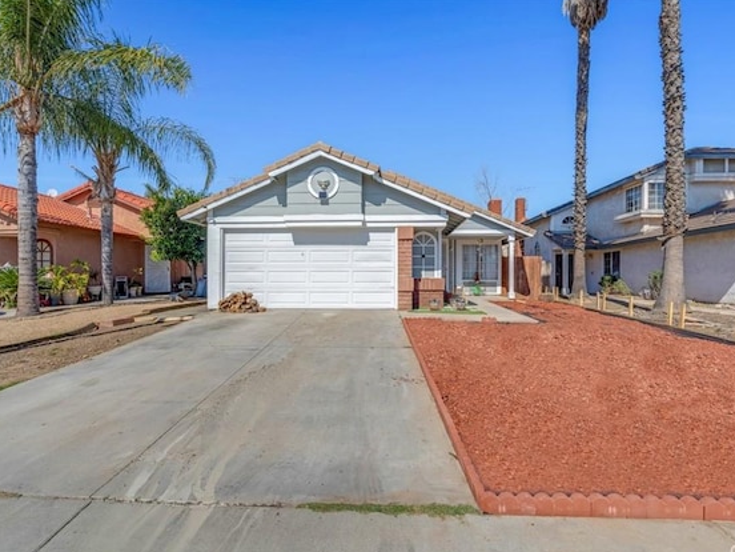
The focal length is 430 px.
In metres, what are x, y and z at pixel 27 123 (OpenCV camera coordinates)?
(-9.56, -4.29, 12.32)

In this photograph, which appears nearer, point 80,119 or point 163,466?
point 163,466

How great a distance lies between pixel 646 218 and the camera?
21.6m

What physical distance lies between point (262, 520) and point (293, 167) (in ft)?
36.9

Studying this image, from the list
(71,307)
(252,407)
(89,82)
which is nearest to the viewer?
(252,407)

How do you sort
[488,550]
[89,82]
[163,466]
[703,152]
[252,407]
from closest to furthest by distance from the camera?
[488,550]
[163,466]
[252,407]
[89,82]
[703,152]

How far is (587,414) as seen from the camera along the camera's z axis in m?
4.69

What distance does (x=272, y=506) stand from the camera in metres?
3.09

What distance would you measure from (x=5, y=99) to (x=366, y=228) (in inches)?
418

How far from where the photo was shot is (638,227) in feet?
73.7

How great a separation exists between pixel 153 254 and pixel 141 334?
9956mm

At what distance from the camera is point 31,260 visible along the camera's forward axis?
12580 mm

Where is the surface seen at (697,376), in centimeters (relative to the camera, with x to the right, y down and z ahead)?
(475, 145, 599)

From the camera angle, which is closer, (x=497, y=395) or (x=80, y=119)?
(x=497, y=395)

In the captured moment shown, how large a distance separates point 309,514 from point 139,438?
7.30 feet

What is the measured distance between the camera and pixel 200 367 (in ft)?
22.0

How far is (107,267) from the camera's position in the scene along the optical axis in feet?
51.4

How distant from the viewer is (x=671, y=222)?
13.3 meters

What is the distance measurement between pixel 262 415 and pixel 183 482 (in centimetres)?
143

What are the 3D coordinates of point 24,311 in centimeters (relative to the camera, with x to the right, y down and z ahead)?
(-988, 102, 1259)

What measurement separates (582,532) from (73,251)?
71.8ft

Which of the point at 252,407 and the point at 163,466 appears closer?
the point at 163,466

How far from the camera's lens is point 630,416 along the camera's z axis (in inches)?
182
